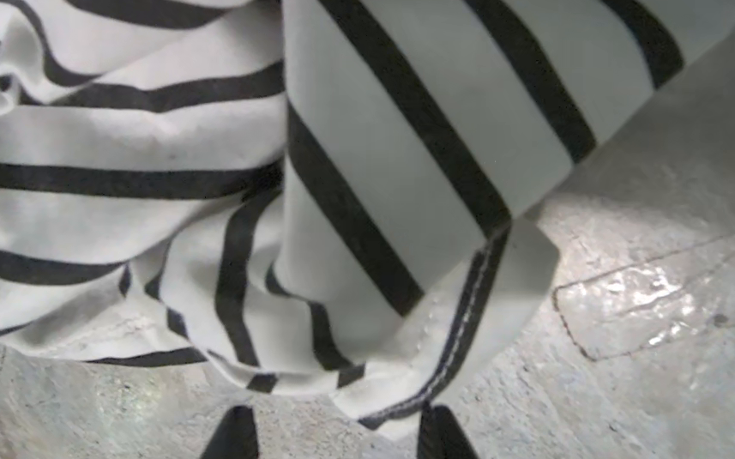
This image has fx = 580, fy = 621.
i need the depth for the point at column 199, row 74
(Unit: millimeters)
The point at column 199, row 74 sits about 103 millimeters away.
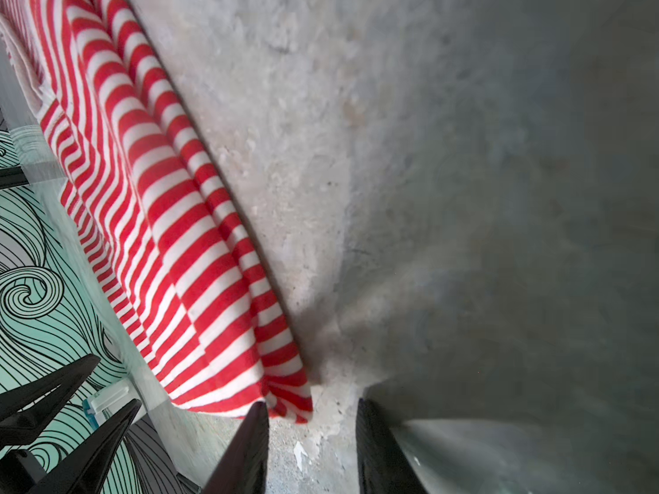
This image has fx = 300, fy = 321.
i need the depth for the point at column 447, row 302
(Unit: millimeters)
The point at column 447, row 302 sits about 64 millimeters away.
